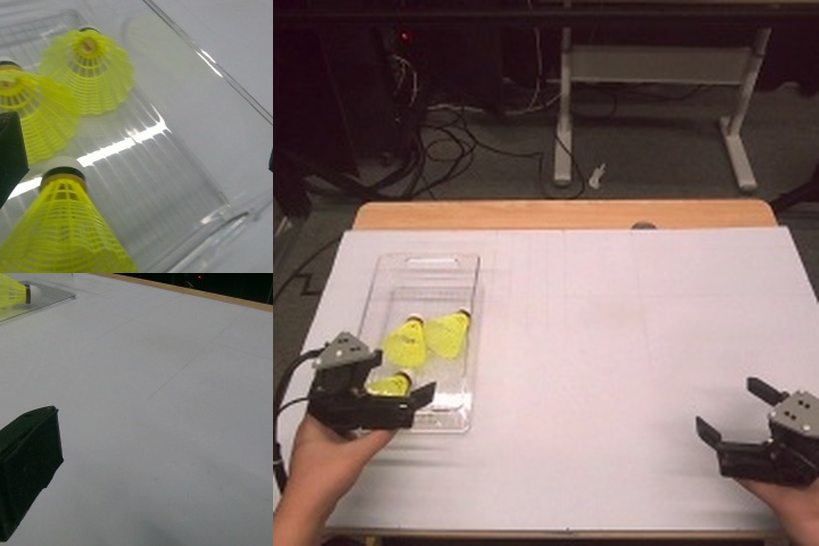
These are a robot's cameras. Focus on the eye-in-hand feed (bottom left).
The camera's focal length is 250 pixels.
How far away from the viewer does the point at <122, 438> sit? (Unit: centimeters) Maybe 18.3 centimeters.
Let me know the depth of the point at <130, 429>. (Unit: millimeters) Its depth is about 189 millimeters.
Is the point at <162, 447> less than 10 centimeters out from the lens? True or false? false
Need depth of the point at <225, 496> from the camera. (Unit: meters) About 0.146 meters from the camera.
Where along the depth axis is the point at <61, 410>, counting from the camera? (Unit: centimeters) Roughly 20.9 centimeters from the viewpoint.
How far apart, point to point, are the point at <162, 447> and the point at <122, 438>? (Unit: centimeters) Close to 3.0 centimeters.
